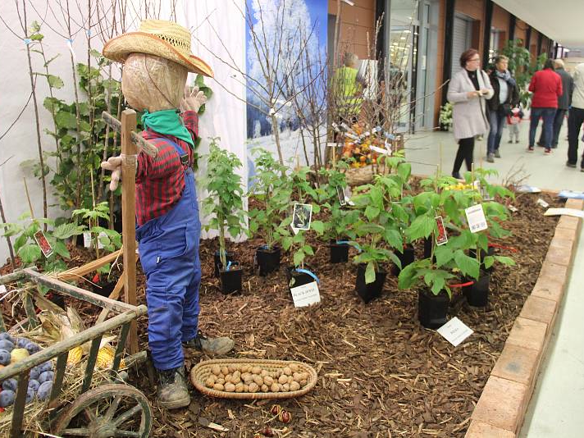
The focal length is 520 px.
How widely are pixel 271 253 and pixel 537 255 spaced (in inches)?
90.8

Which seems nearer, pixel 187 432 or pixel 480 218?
pixel 187 432

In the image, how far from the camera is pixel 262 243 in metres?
4.22

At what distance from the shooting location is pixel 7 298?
115 inches

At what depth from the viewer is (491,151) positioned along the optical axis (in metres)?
8.74

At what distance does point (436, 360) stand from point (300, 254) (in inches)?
38.4

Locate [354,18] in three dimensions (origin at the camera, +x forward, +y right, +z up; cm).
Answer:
(917, 111, 354)

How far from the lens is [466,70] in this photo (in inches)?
256

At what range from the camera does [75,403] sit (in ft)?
5.57

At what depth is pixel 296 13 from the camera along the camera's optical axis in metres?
5.75

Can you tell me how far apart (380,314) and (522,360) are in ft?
2.71

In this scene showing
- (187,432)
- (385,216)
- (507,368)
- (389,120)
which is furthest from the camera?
(389,120)

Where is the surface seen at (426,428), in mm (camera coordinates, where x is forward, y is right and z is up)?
(2255, 585, -913)

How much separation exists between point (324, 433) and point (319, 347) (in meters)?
0.64

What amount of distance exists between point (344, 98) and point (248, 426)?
3354 mm

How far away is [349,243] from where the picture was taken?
3.56m

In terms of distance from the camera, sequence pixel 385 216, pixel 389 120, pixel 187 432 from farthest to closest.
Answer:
pixel 389 120 > pixel 385 216 > pixel 187 432

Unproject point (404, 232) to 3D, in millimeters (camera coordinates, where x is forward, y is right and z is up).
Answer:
(3044, 663, -79)

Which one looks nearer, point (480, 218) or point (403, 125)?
point (480, 218)

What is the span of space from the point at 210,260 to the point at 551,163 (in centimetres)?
694

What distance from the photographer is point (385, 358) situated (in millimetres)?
2749

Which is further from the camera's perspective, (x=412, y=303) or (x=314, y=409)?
(x=412, y=303)

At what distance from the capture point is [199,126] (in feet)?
13.0
